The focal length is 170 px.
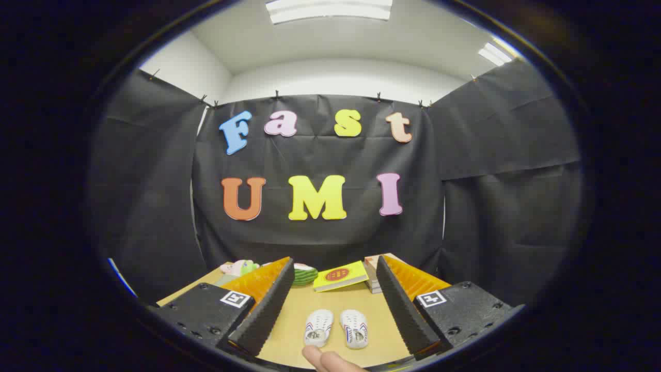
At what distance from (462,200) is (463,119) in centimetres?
61.2

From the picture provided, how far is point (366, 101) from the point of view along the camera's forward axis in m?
1.10

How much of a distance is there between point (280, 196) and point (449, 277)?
136.7cm

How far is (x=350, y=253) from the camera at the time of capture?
0.99 meters

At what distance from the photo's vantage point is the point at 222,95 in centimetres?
119.3

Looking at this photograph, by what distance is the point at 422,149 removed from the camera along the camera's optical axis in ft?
3.44

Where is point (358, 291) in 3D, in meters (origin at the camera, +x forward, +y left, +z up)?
(0.680, -0.116, -0.606)

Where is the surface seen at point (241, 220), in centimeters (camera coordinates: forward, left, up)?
(96.8, 63.0, -25.4)

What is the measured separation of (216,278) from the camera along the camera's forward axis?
23.94 inches

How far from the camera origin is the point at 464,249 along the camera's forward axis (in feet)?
2.49

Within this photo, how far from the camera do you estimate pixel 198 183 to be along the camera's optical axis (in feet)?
3.03

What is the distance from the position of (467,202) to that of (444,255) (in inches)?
18.88

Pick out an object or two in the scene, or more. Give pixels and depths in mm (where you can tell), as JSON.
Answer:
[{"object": "yellow book", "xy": [341, 276], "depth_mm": 718}, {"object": "light wooden desk", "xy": [294, 330]}]

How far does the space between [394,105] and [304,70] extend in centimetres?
99.6

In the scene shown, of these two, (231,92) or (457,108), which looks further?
(231,92)

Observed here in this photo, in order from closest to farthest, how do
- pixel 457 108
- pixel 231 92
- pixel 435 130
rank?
pixel 457 108 → pixel 435 130 → pixel 231 92

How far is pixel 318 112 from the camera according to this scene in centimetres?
109.0

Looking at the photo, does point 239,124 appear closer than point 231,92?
Yes
